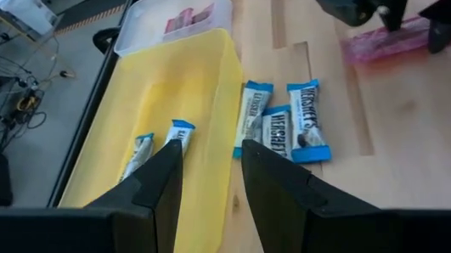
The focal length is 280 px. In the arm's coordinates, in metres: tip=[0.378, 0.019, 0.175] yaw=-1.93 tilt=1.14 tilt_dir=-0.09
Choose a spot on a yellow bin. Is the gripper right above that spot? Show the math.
Yellow bin: pixel (167, 92)
Going straight down, the gripper lands at: (306, 248)
Error right in the picture ≈ -0.143 m
Error up in the picture ≈ 0.233 m
Picture right, in the arm's axes = (cos(yaw), sin(yaw)) = (cos(-1.93), sin(-1.93)) = (-0.352, -0.936)
Picture up, in the arm's axes = (-sin(yaw), cos(yaw)) = (0.936, -0.352)
Move = error right * picture right + error up * picture up = -0.143 * (-0.352, -0.936) + 0.233 * (0.936, -0.352) = (0.268, 0.052) m
Target = tip + move = (0.378, 0.019) + (0.268, 0.052) = (0.646, 0.071) m
Distance to move = sqrt(0.268^2 + 0.052^2) = 0.273 m
Lined up (within 0.02 m)? 0.273 >= 0.02, so no
